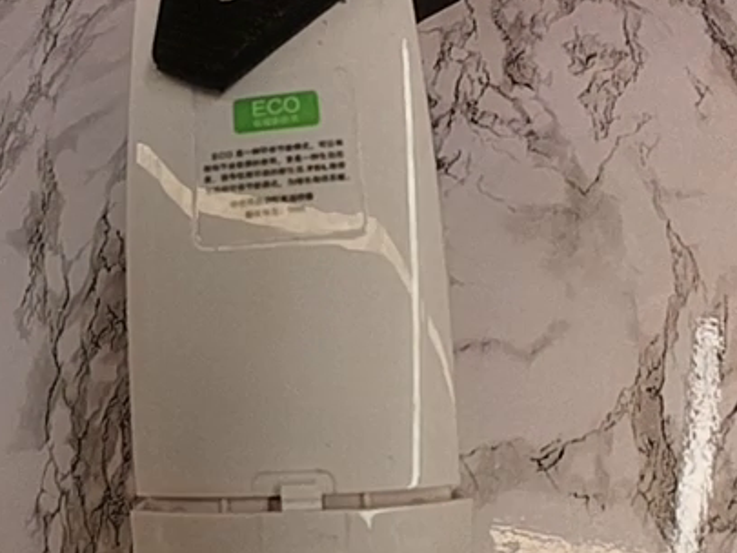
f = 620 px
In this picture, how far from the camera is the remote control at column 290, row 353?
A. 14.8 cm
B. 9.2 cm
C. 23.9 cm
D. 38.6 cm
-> B. 9.2 cm
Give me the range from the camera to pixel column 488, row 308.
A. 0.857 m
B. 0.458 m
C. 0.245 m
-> C. 0.245 m
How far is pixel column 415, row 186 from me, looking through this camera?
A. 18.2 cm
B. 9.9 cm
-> B. 9.9 cm
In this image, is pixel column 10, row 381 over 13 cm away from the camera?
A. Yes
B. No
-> A. Yes
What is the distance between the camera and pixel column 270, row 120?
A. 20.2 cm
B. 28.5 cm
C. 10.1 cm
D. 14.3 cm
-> C. 10.1 cm
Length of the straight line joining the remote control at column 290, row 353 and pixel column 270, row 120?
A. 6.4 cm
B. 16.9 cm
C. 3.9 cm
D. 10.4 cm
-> C. 3.9 cm
